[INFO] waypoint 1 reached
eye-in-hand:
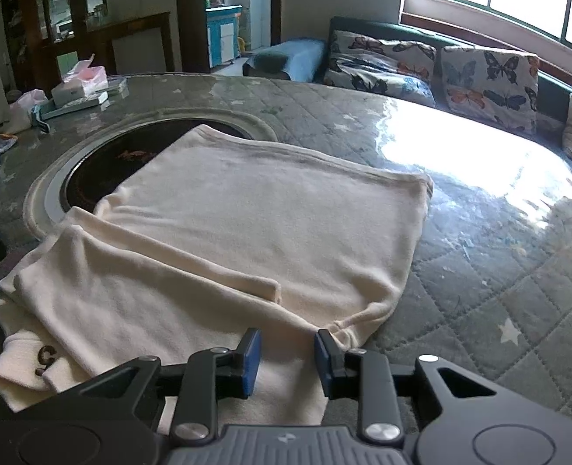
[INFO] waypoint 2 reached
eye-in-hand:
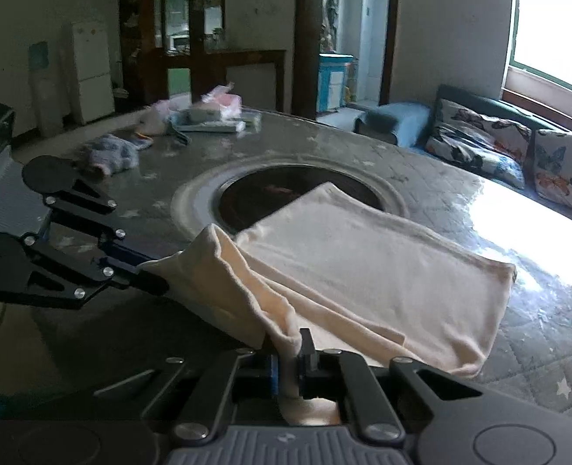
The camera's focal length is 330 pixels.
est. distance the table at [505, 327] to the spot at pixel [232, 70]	294.2 cm.
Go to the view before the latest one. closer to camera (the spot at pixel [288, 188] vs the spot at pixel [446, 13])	The spot at pixel [288, 188].
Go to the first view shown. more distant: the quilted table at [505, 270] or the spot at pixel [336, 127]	The spot at pixel [336, 127].
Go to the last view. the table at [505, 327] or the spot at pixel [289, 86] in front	The table at [505, 327].
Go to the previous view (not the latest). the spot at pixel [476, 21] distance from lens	177.5 cm.
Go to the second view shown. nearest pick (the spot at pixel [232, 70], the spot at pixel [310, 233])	The spot at pixel [310, 233].
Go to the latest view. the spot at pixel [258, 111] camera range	85.1 cm.
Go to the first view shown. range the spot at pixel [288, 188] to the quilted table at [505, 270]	20.6 cm.
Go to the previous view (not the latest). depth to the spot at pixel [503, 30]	171.1 cm.
